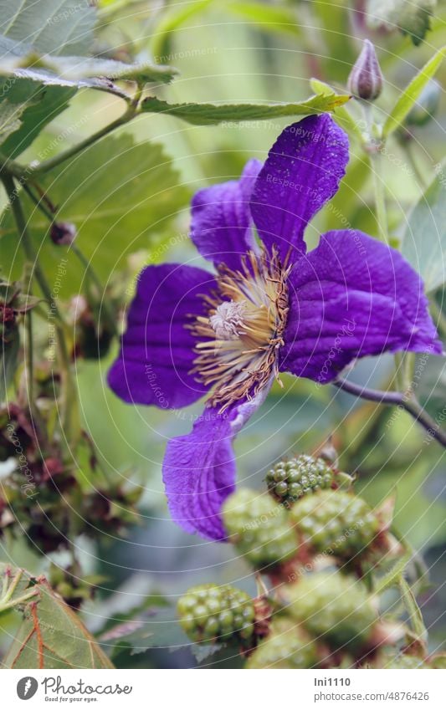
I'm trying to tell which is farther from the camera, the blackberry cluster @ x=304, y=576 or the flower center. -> the flower center
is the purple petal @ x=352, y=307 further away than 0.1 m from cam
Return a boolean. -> true
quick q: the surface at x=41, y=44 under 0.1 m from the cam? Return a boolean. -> false
